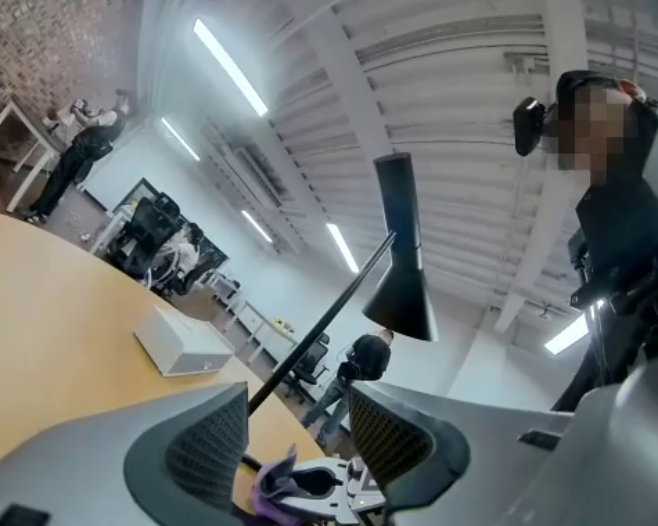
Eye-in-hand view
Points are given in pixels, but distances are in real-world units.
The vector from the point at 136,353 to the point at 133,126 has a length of 18.0 feet.
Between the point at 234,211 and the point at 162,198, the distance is 10.2 feet.
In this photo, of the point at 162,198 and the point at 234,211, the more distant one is the point at 234,211.
